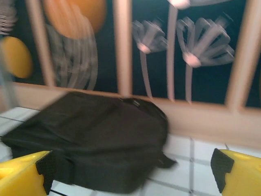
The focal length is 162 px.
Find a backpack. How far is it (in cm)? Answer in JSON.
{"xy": [90, 151], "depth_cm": 32.3}
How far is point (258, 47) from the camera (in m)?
0.408
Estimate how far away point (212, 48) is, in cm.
44.3
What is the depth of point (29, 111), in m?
0.740
